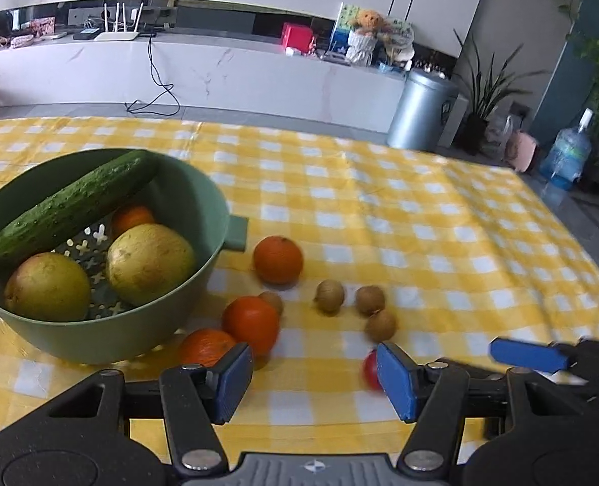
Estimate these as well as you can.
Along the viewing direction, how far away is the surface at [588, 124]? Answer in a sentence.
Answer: The camera is separated from the surface at [588, 124] by 1.93 m.
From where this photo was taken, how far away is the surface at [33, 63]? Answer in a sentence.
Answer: The image puts the surface at [33, 63] at a depth of 1.32 m.
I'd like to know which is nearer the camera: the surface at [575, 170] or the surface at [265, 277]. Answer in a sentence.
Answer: Looking at the surface at [575, 170] and the surface at [265, 277], what sits nearer the lens is the surface at [265, 277].
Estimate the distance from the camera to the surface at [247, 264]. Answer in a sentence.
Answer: From where the picture was taken, the surface at [247, 264] is about 0.35 m away.
